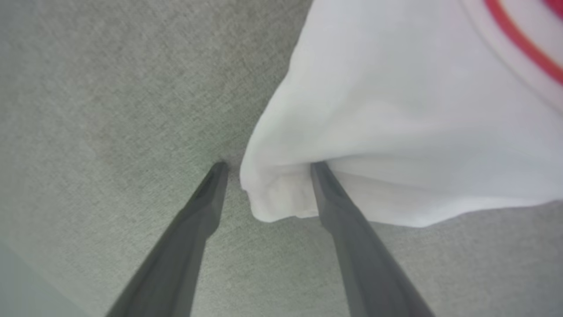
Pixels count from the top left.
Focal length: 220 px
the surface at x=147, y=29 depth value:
8 centimeters
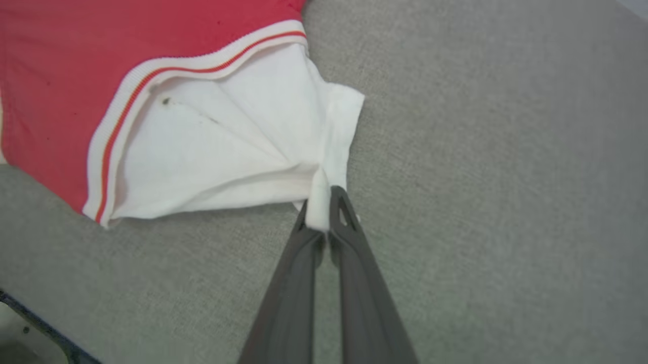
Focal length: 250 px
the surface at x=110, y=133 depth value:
13 centimeters
